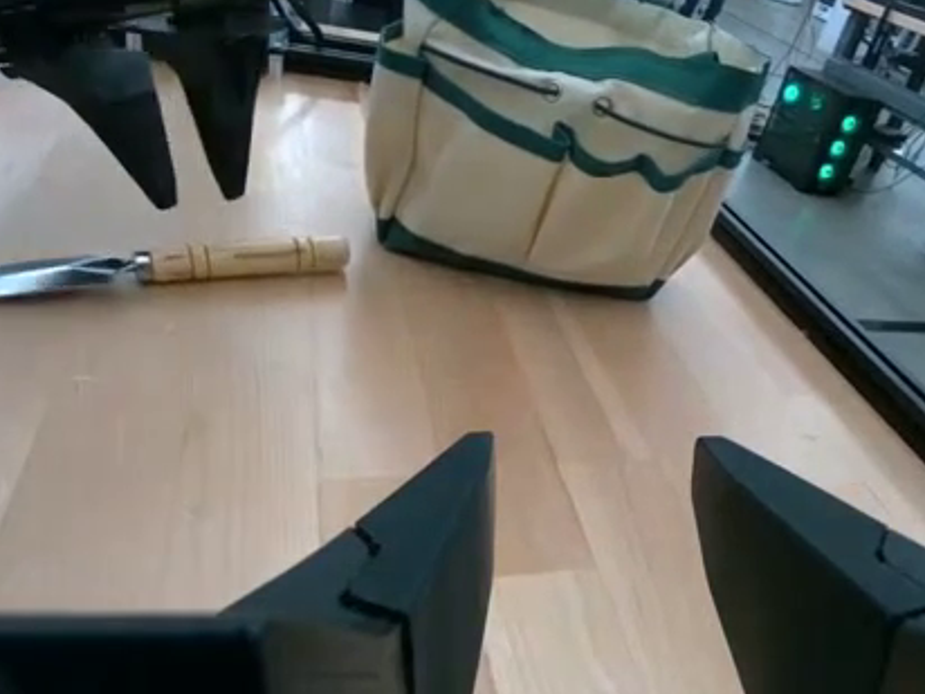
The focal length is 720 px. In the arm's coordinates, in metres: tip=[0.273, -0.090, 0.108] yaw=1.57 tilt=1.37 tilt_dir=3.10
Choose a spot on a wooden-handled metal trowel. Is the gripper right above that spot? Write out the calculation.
Wooden-handled metal trowel: pixel (160, 263)
Going straight down, the gripper lands: below the image
Offset right in the image ≈ -0.164 m
Offset up in the image ≈ 0.224 m
Image right, in the arm's axes = (cos(yaw), sin(yaw)) = (cos(1.57), sin(1.57)) = (0.001, 1.000)
Image up, in the arm's axes = (-sin(yaw), cos(yaw)) = (-1.000, 0.001)
Move = offset right · image right + offset up · image up = -0.164 · (0.001, 1.000) + 0.224 · (-1.000, 0.001) = (-0.224, -0.164) m
Target = tip + move = (0.273, -0.090) + (-0.224, -0.164) = (0.049, -0.254) m
Length of the move = √((-0.224)² + (-0.164)²) = 0.278 m
Lined up (within 0.02 m)? 0.278 ≥ 0.02, so no
